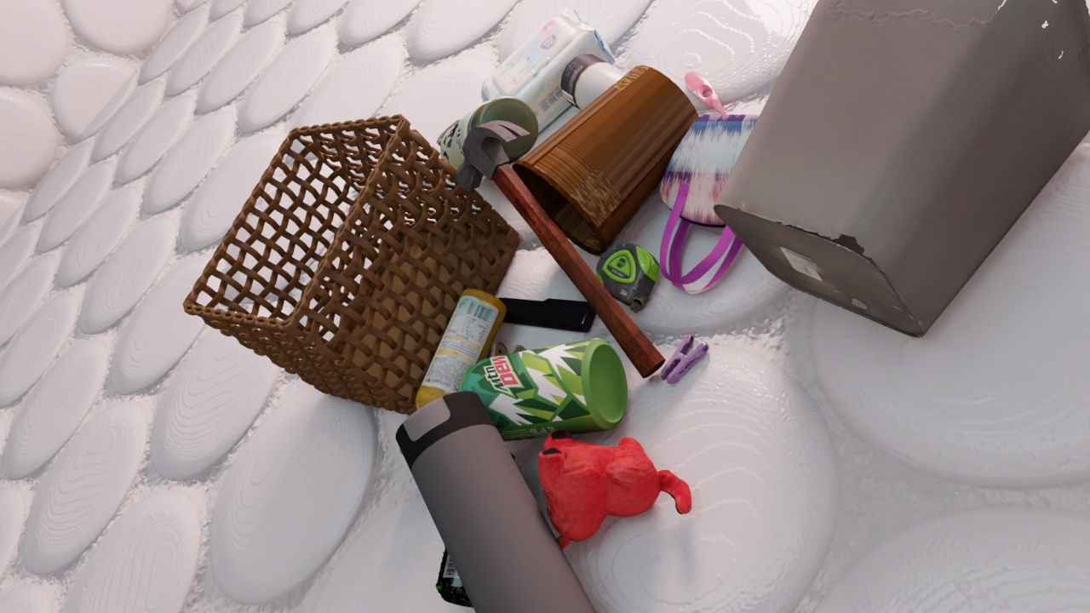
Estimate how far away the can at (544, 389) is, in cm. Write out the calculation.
Opposite edges: (460, 391), (623, 364)
True size parallel to the image plane ≈ 15.5 cm
Size in the image = √((623 − 460)² + (391 − 364)²) = 165 px
Focal length ≈ 780 px
Distance from the camera = focal length × true size / size in the image = 780 × 15.5 / 165 = 73.3 cm
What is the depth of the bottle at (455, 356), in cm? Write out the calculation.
Opposite edges: (472, 288), (418, 409)
True size parallel to the image plane ≈ 13.9 cm
Size in the image = √((472 − 418)² + (409 − 288)²) = 133 px
Distance from the camera = focal length × true size / size in the image = 780 × 13.9 / 133 = 81.5 cm
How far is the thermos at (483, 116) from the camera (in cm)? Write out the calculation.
Opposite edges: (450, 163), (533, 111)
True size parallel to the image plane ≈ 11.6 cm
Size in the image = √((533 − 450)² + (163 − 111)²) = 98 px
Distance from the camera = focal length × true size / size in the image = 780 × 11.6 / 98 = 92.3 cm
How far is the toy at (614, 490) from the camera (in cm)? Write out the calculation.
Opposite edges: (541, 489), (690, 490)
True size parallel to the image plane ≈ 12.5 cm
Size in the image = √((690 − 541)² + (490 − 489)²) = 149 px
Distance from the camera = focal length × true size / size in the image = 780 × 12.5 / 149 = 65.4 cm
